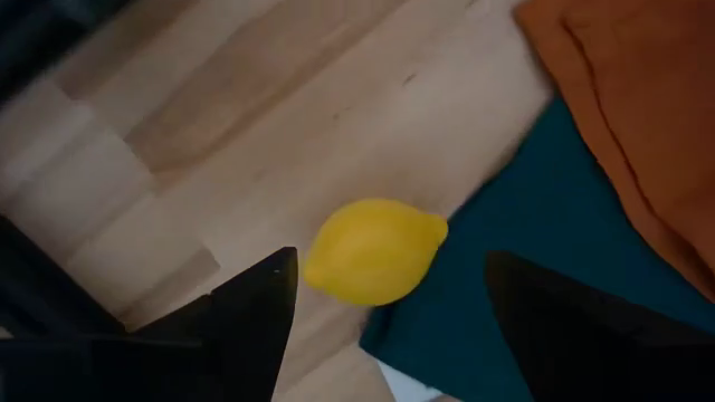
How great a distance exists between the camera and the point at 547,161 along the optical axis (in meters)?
0.171

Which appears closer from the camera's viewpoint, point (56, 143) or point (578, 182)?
point (56, 143)

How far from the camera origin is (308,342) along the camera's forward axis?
0.179 m

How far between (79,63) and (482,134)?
0.570ft

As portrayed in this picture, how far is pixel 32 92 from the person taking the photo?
0.478ft

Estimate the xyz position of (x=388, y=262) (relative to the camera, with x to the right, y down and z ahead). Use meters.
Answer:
(0.011, 0.024, 0.146)

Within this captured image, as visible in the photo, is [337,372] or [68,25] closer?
[68,25]

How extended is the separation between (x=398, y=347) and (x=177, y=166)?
13.3 cm

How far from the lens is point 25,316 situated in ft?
0.478

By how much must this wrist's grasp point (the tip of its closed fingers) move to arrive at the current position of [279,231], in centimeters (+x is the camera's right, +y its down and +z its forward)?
(-4.7, -0.7, 5.8)

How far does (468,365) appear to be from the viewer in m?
0.186

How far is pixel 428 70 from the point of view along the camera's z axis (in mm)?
160

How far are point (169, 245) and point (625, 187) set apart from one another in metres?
0.220

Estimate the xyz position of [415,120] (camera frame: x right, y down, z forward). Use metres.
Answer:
(0.025, -0.038, 0.164)

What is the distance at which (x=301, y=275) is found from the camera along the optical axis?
0.172 m

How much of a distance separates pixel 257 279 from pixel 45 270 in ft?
0.436

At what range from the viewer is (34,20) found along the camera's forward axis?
0.129 meters

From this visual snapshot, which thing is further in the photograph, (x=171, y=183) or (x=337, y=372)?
(x=337, y=372)

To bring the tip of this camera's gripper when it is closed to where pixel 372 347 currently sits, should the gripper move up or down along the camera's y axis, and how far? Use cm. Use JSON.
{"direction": "down", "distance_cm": 5.1}

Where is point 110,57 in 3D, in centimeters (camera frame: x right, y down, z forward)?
(-10.2, -6.0, 14.6)

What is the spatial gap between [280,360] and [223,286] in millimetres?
27

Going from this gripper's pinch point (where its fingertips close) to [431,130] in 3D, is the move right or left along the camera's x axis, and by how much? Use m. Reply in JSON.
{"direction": "right", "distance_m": 0.023}

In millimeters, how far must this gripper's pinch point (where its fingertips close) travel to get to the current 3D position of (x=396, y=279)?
43

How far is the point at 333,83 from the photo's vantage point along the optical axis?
0.157 metres

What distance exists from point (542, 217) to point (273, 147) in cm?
13.2
